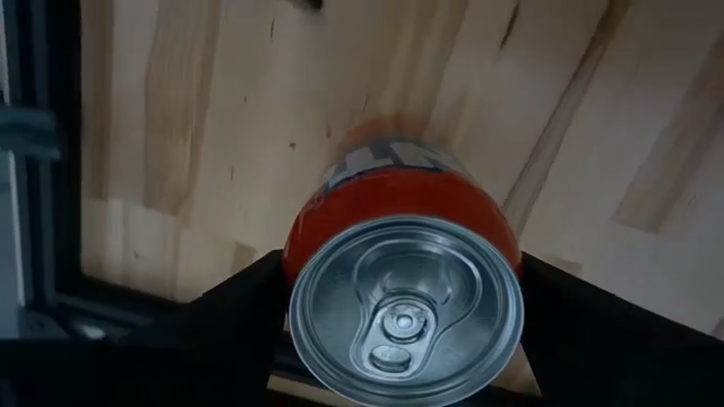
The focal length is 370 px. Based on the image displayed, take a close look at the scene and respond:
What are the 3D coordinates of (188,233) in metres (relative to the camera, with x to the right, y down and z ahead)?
(-0.108, 0.016, 0.223)

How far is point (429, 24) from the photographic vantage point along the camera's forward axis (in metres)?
0.174

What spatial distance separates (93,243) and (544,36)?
28.4 centimetres

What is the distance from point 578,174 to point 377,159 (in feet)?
0.460

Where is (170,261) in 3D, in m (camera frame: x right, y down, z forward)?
(-0.123, 0.035, 0.231)

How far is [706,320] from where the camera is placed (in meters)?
0.218

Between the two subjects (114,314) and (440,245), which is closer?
(440,245)

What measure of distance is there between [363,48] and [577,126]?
0.378ft

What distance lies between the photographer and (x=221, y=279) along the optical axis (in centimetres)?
23.3

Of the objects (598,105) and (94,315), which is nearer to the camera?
(598,105)

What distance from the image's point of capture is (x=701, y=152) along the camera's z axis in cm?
18.5

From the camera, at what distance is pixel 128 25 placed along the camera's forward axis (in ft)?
0.598

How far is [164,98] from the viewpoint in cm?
19.4

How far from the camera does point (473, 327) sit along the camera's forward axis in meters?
0.094

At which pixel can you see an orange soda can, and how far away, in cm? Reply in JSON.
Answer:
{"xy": [404, 244], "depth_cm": 8.9}

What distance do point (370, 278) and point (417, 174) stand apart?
29 millimetres

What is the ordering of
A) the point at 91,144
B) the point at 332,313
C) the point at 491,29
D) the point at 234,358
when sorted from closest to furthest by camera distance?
the point at 234,358, the point at 332,313, the point at 491,29, the point at 91,144

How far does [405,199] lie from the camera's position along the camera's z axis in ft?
0.289
